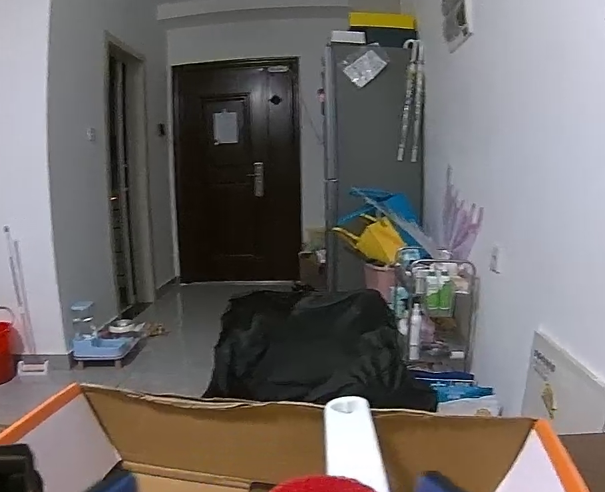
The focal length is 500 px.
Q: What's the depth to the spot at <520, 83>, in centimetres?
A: 135.9
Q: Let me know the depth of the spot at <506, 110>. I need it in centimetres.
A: 148.7
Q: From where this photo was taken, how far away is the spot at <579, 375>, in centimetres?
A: 95.9
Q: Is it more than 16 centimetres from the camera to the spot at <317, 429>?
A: Yes
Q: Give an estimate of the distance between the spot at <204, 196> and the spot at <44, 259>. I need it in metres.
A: 2.272
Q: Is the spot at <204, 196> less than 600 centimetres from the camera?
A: Yes
